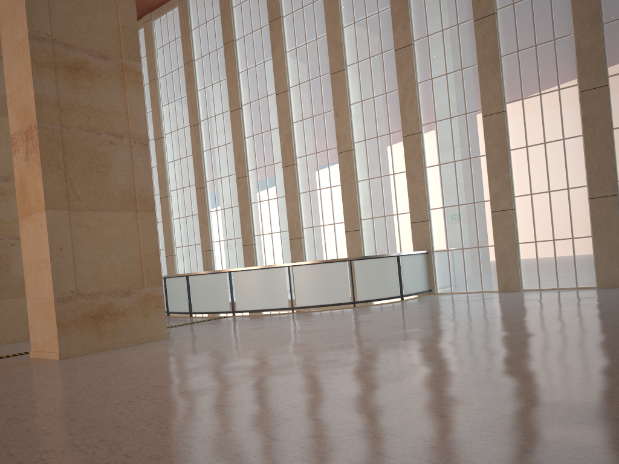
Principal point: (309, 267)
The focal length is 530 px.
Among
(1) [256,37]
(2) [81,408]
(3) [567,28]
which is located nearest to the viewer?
(2) [81,408]

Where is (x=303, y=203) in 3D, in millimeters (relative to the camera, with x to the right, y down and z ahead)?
(-272, -3017, 25303)

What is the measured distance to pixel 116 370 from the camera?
33.7 ft

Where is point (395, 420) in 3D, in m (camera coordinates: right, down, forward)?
(0.88, 1.58, 5.50)

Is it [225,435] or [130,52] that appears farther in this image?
[130,52]

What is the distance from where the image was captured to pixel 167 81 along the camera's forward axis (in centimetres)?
3117

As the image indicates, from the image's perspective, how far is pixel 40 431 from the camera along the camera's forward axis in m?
6.38

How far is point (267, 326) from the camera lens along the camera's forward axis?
1540cm

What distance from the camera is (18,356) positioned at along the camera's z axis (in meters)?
14.0

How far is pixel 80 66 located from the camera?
13.4 meters

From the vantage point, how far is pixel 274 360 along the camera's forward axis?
9700mm

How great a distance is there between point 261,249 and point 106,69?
14.2 metres

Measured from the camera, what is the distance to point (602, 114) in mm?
17124

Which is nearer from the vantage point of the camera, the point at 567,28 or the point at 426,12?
the point at 567,28

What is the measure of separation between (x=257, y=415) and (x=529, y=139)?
16252 mm

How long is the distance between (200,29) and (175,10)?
267 centimetres

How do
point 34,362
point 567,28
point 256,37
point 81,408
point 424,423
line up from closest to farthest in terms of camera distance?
point 424,423
point 81,408
point 34,362
point 567,28
point 256,37

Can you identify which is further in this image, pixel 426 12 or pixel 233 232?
pixel 233 232

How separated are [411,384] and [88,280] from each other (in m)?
9.31

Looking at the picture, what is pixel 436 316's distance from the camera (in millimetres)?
14035

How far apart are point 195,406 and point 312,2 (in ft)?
73.1

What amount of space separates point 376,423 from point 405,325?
756 cm

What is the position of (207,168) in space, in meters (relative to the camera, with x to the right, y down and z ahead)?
(-5.65, -5.45, 29.47)
